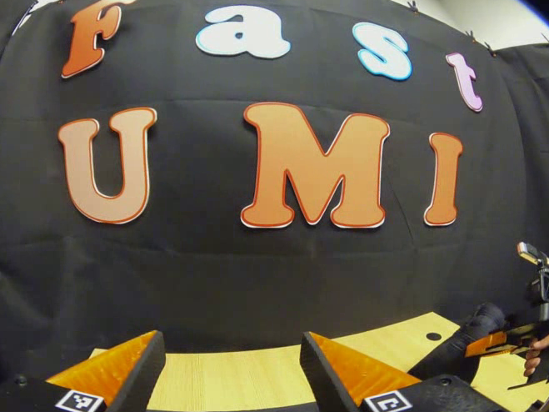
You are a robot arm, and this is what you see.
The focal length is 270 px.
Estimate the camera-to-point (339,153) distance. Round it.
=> 65 centimetres
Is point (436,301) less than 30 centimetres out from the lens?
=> no
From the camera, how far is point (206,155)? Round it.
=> 61 centimetres
